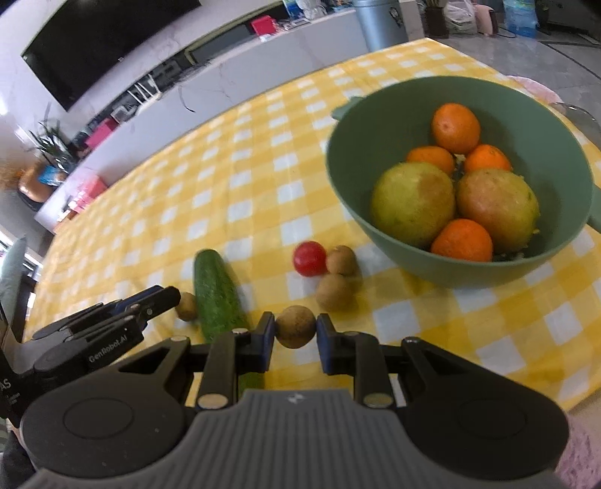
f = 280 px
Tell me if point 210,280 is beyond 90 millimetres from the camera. Yes
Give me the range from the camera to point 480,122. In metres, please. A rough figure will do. About 0.20 metres from the camera.
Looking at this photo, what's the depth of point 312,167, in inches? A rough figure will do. I'd estimate 12 inches.
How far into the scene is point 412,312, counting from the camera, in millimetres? It's about 184 millimetres away.
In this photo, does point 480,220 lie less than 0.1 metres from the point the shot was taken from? No
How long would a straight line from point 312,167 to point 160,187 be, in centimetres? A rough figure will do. I'd say 28 centimetres.
